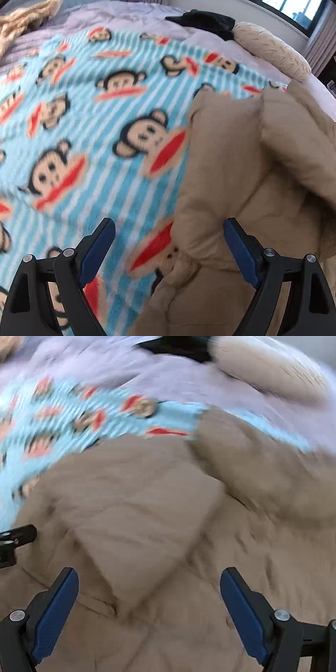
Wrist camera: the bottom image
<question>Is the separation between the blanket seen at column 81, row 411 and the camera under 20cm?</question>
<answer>nope</answer>
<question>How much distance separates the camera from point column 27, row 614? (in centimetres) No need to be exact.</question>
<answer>Roughly 6cm.</answer>
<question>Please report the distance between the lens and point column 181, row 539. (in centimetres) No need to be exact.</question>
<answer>About 21cm.</answer>
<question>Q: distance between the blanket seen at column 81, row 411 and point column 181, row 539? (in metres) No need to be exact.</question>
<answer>About 0.35m, straight-line.</answer>
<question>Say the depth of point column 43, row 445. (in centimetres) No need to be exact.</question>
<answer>Its depth is about 36cm.</answer>
